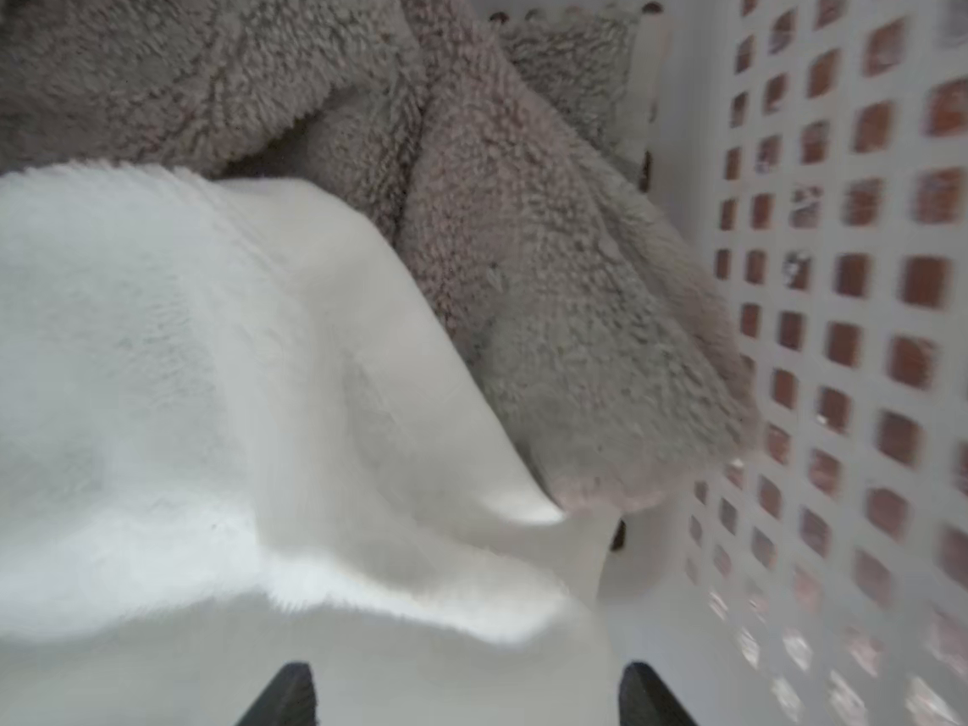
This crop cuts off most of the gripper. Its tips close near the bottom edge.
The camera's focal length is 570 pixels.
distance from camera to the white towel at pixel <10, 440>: 10.3 cm
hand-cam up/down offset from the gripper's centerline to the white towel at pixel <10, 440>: up: 3.2 cm
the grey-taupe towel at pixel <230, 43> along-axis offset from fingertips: 5.2 cm
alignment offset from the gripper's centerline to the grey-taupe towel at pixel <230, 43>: left: 4.0 cm / up: 9.1 cm
